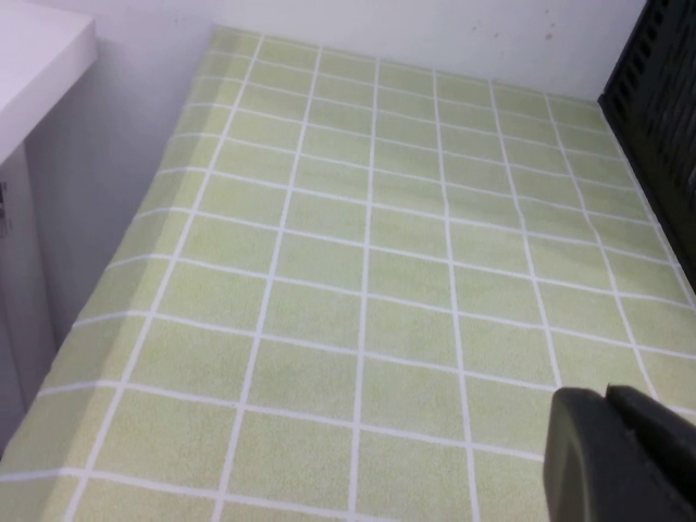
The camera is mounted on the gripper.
How far into the scene is the spot at (239, 131), counting from the camera? [centimetres] Number only. 44.0
How far into the scene is the white ledge at (33, 54), counting from the camera? [centimetres] Number only. 49.8
How far into the scene is the spot at (605, 206), counting from the camera? [centimetres] Number only. 46.0
How far into the scene is the spot at (564, 405), counting from the camera? [centimetres] Number only. 10.8
How far into the scene is the spot at (327, 240), counting from the camera? [centimetres] Number only. 37.0
How far into the scene is the spot at (645, 17), counting from the camera? [centimetres] Number only. 54.0
